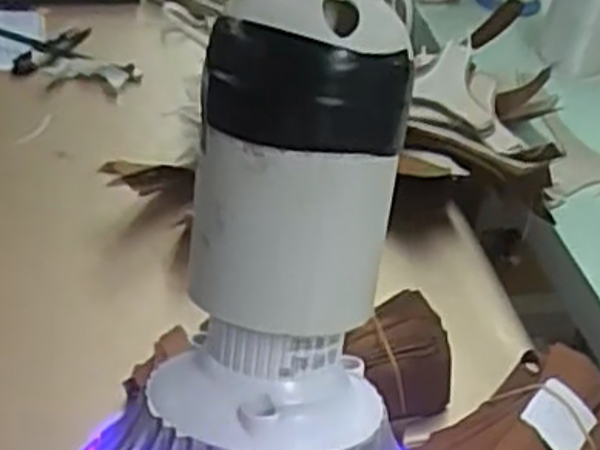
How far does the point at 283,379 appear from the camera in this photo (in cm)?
17.6

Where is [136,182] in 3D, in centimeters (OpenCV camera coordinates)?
(-11.1, -2.7, 65.1)

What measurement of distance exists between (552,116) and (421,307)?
0.804 ft

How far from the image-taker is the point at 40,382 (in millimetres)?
572

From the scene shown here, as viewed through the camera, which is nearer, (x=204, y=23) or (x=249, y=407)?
(x=249, y=407)

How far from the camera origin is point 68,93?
2.582 feet

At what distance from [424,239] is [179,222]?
0.572 ft

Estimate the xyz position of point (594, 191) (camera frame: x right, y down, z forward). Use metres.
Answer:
(0.222, -0.025, 0.680)

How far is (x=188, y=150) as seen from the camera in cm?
70.7

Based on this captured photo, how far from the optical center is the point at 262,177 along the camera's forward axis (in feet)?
0.531

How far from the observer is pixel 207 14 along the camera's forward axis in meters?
0.834

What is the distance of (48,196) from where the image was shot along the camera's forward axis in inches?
27.10

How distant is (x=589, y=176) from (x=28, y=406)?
0.431m

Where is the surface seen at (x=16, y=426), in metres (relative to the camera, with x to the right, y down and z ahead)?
(-0.165, 0.119, 0.539)

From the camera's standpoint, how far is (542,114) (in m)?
0.712

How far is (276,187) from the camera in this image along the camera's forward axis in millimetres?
161

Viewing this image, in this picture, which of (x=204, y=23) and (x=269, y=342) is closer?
(x=269, y=342)

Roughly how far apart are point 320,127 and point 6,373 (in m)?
0.475

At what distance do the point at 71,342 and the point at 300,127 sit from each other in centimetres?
47.2

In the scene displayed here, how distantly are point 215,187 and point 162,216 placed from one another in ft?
1.594
